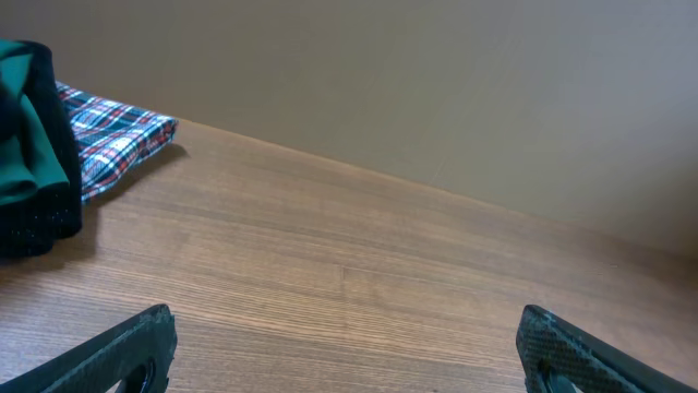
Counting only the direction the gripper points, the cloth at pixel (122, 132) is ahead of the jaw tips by 32.3 cm.
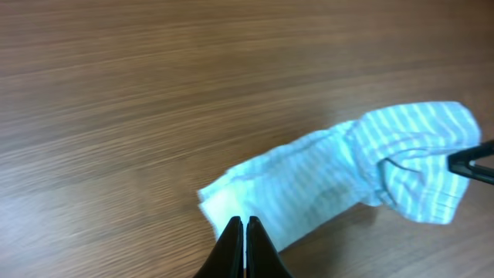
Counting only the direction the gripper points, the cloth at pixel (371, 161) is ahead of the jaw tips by 12.5 cm.
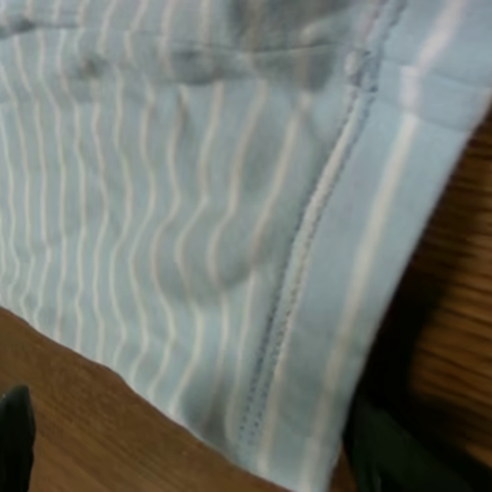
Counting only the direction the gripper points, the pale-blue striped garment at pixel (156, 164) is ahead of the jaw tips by 4.5 cm.
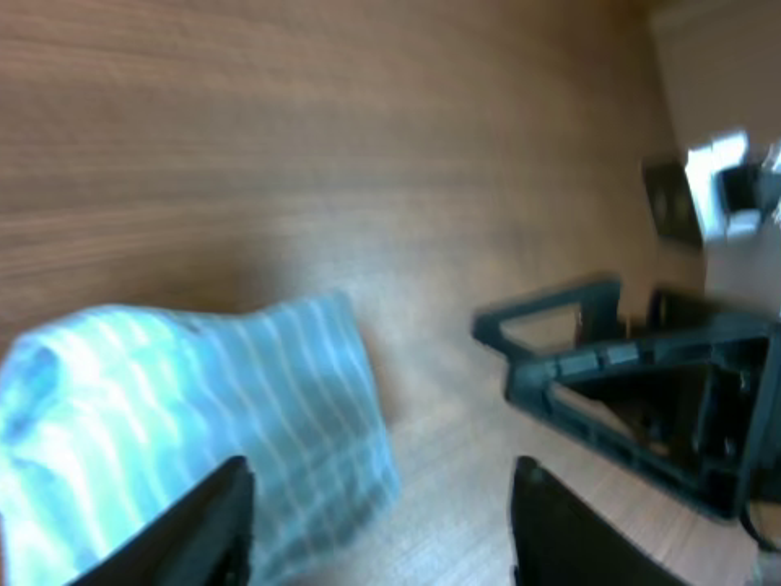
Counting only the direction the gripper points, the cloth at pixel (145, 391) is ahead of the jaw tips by 6.8 cm.
